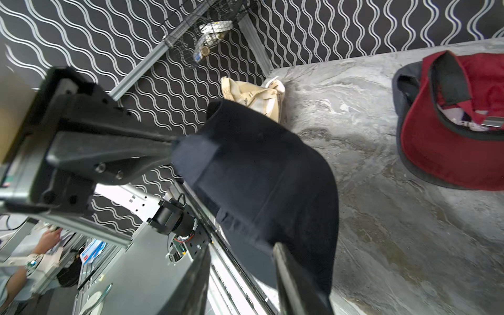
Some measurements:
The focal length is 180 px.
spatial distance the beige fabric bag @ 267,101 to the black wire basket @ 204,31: 33.0 centimeters.
